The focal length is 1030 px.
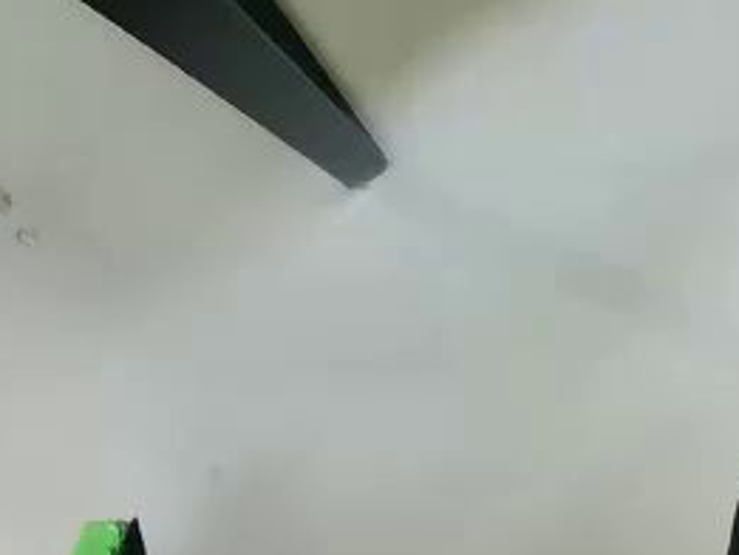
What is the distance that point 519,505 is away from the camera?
9.26 inches

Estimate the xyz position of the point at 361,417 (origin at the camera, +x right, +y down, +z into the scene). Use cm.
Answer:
(-0.2, 3.3, 24.2)

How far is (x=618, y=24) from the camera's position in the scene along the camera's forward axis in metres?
0.237

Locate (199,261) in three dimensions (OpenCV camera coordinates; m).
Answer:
(-0.042, -0.004, 0.250)

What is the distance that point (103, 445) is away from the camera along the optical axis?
25.2 cm

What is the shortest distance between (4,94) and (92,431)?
0.305 feet

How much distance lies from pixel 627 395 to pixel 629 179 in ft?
0.164

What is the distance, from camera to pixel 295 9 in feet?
0.818

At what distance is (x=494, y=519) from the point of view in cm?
23.6

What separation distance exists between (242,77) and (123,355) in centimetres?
12.0

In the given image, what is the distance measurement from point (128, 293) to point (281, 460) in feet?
0.186

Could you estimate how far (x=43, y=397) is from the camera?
255 mm

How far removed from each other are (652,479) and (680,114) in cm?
8.6

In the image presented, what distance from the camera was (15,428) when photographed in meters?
0.256

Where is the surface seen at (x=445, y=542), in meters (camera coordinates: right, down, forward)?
(0.018, 0.063, 0.237)

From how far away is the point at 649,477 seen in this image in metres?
0.231

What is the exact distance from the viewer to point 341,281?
0.244 metres

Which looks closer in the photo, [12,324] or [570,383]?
[570,383]
